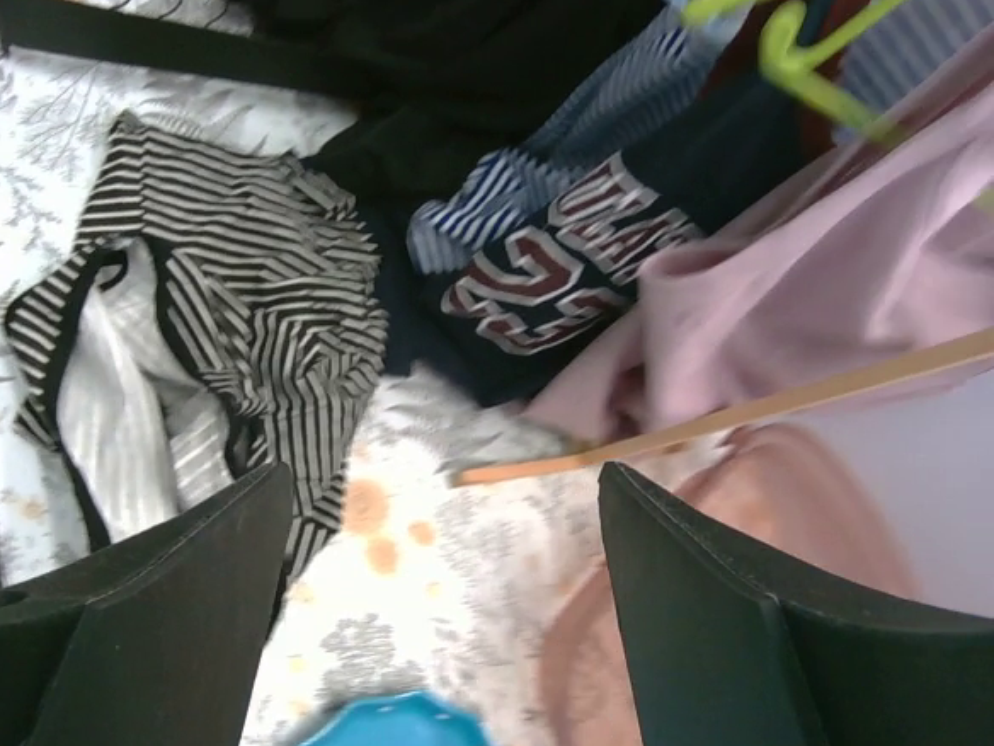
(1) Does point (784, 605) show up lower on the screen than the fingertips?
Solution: Yes.
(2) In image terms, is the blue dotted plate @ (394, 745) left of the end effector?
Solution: Yes.
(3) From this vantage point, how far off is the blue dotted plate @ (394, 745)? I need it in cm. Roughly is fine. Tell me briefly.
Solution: 47cm.
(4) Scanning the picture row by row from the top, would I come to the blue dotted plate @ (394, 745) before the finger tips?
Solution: No.
